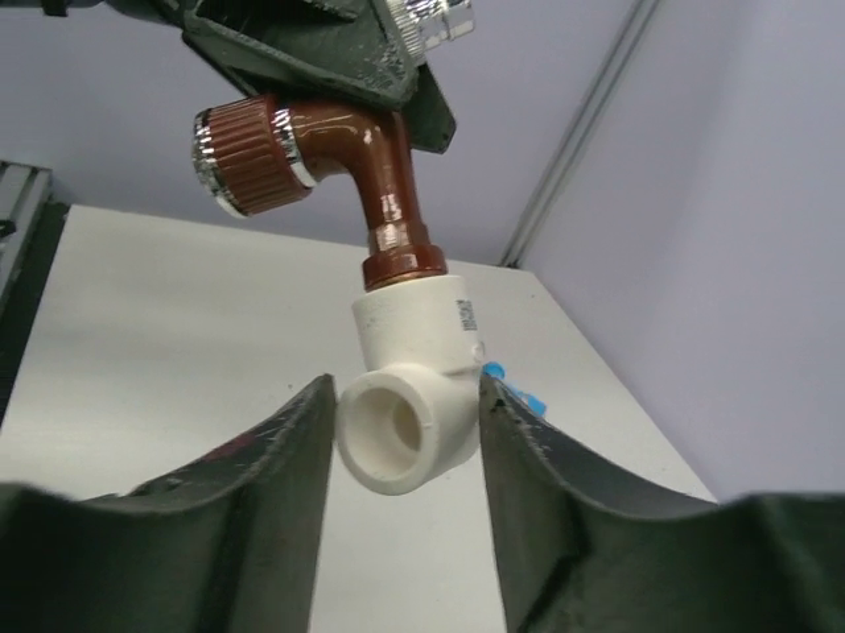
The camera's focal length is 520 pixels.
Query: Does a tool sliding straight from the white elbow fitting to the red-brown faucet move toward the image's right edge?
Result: no
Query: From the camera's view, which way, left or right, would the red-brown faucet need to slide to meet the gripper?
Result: right
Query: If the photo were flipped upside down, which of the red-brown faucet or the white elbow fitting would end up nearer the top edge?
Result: the white elbow fitting
